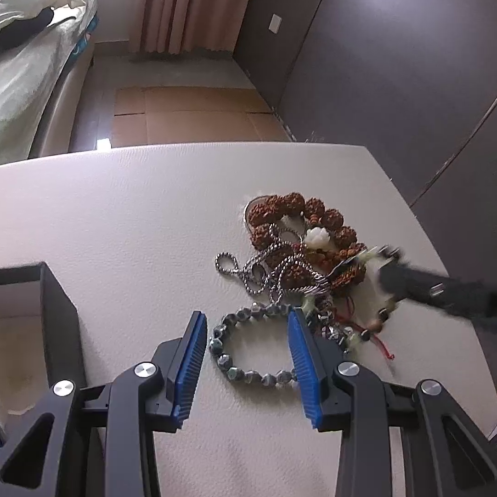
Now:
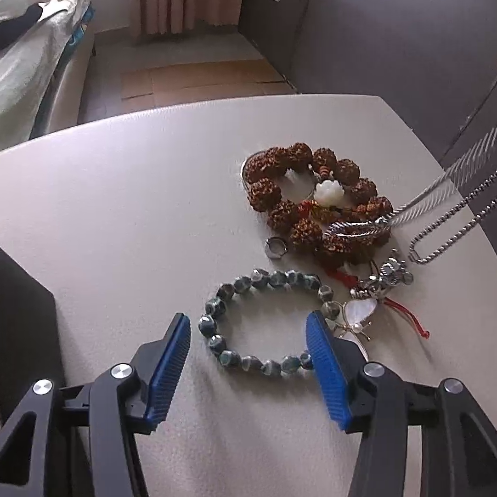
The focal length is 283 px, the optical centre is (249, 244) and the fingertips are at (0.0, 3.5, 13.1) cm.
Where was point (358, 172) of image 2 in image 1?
[342, 221]
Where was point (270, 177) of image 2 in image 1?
[270, 221]
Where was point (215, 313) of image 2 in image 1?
[222, 337]
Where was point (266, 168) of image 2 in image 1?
[267, 215]
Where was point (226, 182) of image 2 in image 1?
[230, 221]
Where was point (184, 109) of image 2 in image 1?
[193, 147]
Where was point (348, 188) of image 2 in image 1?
[333, 233]
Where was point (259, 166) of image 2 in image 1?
[262, 212]
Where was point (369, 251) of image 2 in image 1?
[347, 288]
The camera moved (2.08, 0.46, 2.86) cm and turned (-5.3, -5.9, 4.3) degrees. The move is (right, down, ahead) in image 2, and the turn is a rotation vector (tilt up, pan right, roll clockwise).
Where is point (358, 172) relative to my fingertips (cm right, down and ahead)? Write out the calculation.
Same point in image 1: (342, 221)
Lens distortion: too large to triangulate
Depth ~ 17.8 cm
Right of the camera ~ 7.4 cm
Down from the camera ~ -4.9 cm
From the fingertips = (right, down, depth) - fingertips = (7.4, -4.9, 17.8) - (0.0, 3.5, 13.1) = (7.4, -8.4, 4.7) cm
If I closed now, would that point be between the fingertips? no
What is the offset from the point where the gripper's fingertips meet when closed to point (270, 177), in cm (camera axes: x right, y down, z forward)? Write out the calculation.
Same point in image 1: (270, 221)
Lens distortion: small
Without the rotation = (270, 221) rotated by (5.3, 5.9, -4.3) degrees = (297, 191)
Shift in x = 297 - 270 = 27 px
Pixels from centre = 297 - 249 = 48 px
Depth = (focal length * move right - pixels from centre * move ahead) / shift = (283 * 2.08 - 48 * 2.86) / 27 = (588.64 - 137.28) / 27 = 451.36 / 27 = 16.7 cm
Right of the camera = (x - centre x) * depth / focal length = (270 - 249) * 16.7 / 283 = 1.2 cm
Down from the camera = (y - centre y) * depth / focal length = (177 - 244) * 16.7 / 283 = -4.0 cm
From the fingertips = (right, down, depth) - fingertips = (1.2, -4.0, 16.7) - (0.0, 3.5, 13.1) = (1.2, -7.5, 3.6) cm
If I closed now, would that point be between the fingertips? no
